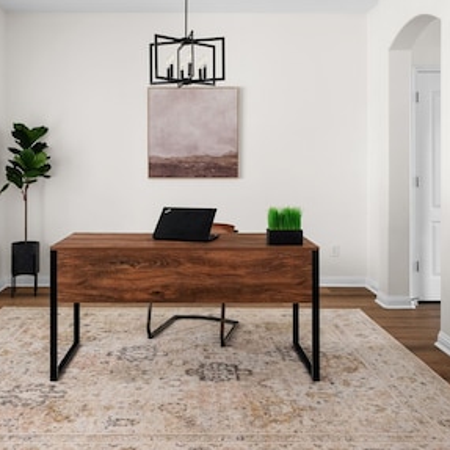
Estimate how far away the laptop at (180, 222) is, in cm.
324.4
